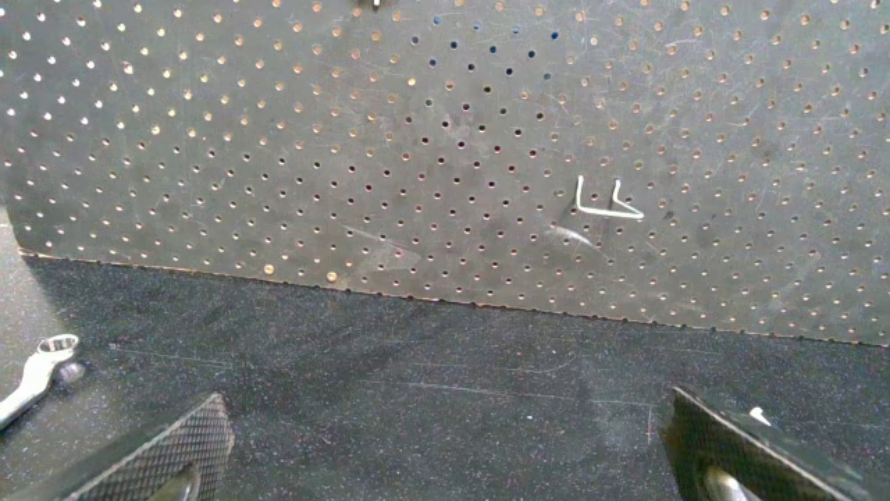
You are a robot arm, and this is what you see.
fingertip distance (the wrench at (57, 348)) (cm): 31.8
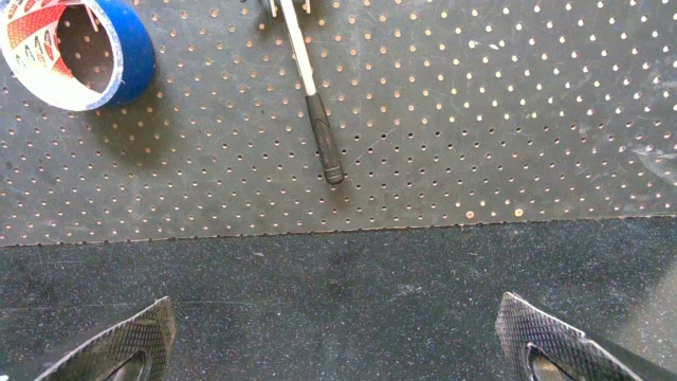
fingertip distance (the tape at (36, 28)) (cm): 33.5
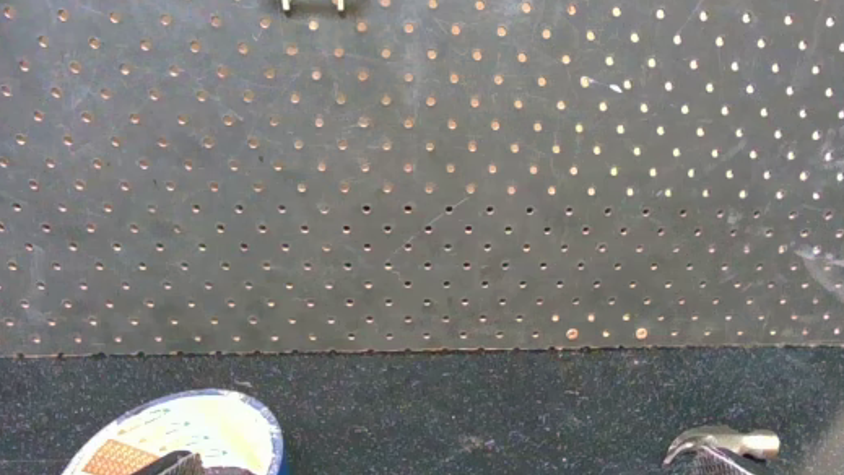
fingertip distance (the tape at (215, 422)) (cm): 20.3
